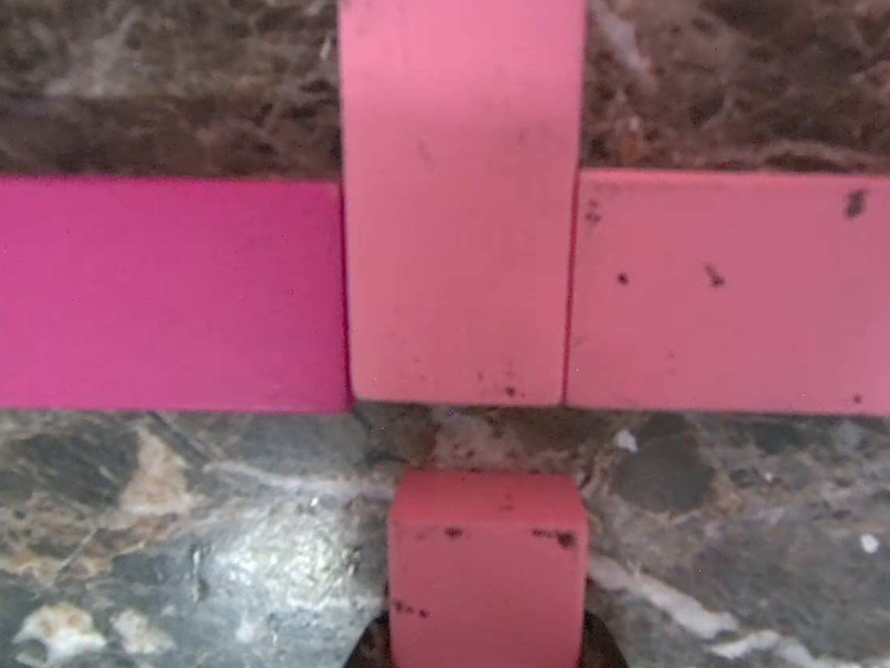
tcp to the long pink block located at x=462, y=124 along the approach axis, how far
0.5 cm.
to reach the magenta block located at x=110, y=293 the gripper should move how much each direction in its frame
(A) left by 4.8 cm; down by 6.1 cm; forward by 0.1 cm
(B) right by 4.8 cm; up by 6.1 cm; forward by 0.1 cm
(C) right by 4.8 cm; down by 6.1 cm; forward by 0.1 cm
(D) left by 4.8 cm; up by 6.1 cm; forward by 0.1 cm
D
How much up or down, in end-effector terms, separates the jaws' aim from the long pink block located at x=462, y=124?
(A) down by 8.0 cm
(B) up by 8.0 cm
B
